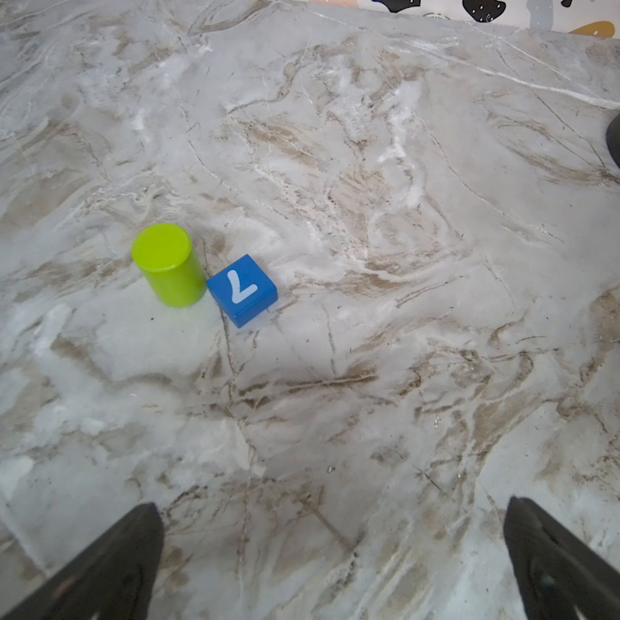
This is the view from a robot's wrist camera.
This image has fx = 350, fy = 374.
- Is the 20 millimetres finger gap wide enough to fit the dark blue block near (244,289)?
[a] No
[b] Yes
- a
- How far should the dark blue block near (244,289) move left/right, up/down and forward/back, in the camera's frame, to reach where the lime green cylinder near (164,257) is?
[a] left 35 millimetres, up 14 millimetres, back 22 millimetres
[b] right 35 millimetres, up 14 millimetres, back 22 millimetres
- a
